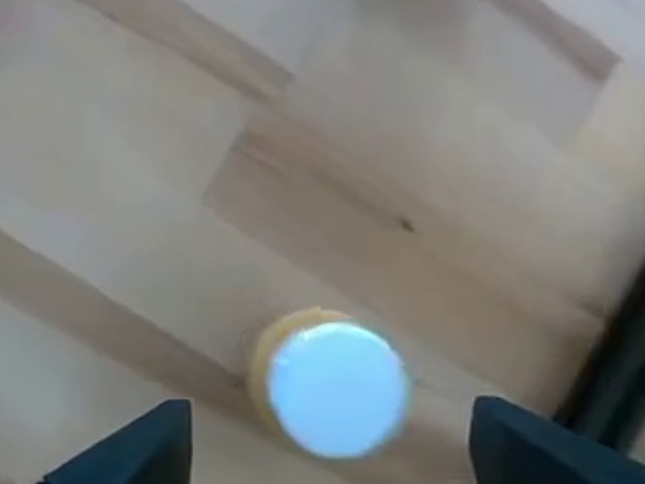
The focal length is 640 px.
forward reach from the gripper tips to the yellow white-capped paint bottle	0.02 m.
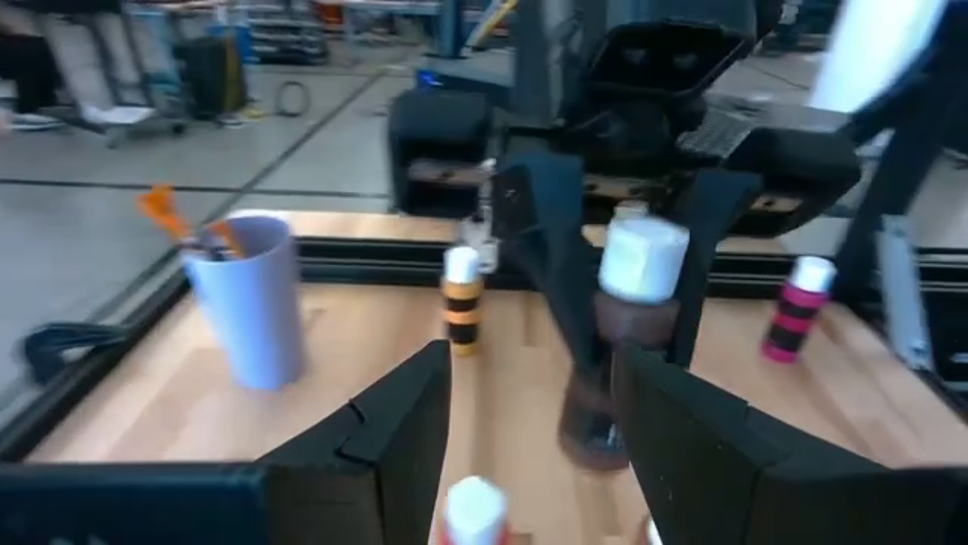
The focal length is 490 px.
forward reach from the gripper tips to the cap at <645, 256>	0.05 m.
